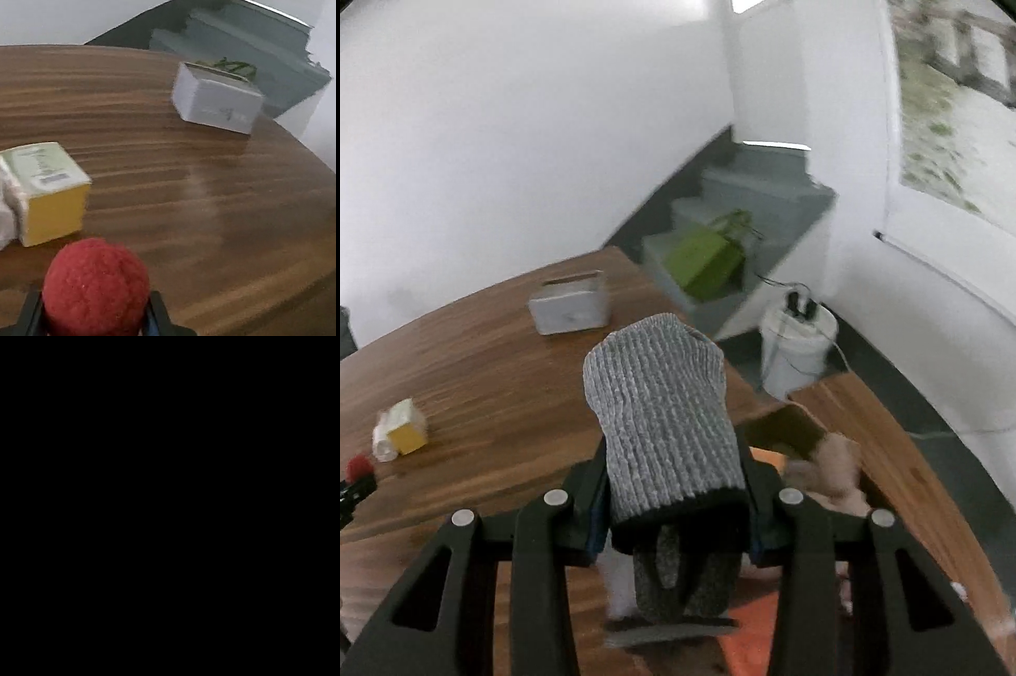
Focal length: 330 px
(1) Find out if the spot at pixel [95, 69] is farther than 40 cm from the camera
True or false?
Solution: true
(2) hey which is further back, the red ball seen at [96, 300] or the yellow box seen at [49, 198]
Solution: yellow box
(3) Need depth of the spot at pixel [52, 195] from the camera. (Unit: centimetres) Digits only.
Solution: 18.4
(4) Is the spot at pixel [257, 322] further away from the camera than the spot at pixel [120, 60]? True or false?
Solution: false
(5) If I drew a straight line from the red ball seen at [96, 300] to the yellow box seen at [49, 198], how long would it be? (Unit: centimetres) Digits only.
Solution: 10.6
